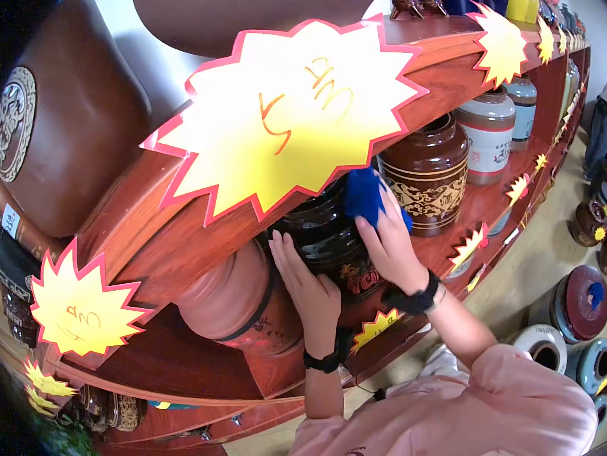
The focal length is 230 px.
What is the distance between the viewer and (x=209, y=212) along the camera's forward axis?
114 mm

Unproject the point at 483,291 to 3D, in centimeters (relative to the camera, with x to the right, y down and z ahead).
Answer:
(114.4, 40.9, 113.0)

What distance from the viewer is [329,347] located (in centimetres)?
32.2

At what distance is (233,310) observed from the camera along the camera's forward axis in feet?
0.961

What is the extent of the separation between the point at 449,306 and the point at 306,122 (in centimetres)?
30.3

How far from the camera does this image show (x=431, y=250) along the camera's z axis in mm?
474

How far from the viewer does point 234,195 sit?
0.114 meters

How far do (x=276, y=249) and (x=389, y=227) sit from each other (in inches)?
6.11

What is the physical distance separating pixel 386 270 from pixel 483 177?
0.495m

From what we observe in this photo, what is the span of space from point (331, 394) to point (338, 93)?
406 millimetres

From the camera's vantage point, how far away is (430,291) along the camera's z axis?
27.5 cm

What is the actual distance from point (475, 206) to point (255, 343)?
591 millimetres

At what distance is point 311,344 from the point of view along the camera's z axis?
12.76 inches

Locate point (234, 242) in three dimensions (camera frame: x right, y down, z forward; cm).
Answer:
(-4.4, 0.9, 14.2)

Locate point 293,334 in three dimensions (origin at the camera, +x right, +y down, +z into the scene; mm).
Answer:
(-23, 197, 403)

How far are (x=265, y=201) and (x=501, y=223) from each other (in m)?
1.104

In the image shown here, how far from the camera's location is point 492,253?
880 millimetres

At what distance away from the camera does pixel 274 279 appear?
0.342 metres
